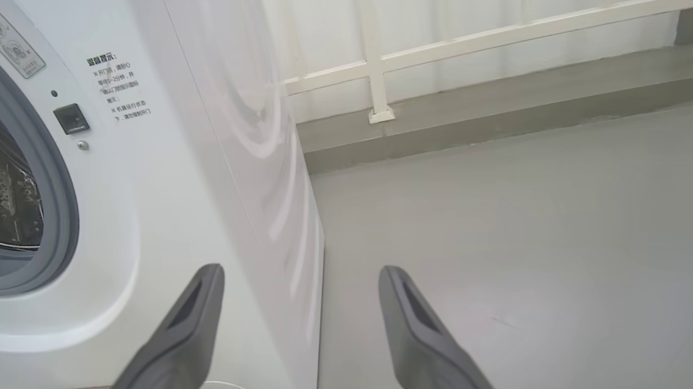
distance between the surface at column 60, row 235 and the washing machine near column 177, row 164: 17.1 centimeters.
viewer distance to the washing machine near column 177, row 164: 29.9 centimeters.
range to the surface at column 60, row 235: 35.2 centimeters.
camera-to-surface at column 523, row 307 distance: 63.7 centimeters.
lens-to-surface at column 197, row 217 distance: 32.3 centimeters.
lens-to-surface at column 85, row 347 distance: 40.9 centimeters.
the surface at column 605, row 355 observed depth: 54.5 centimeters.
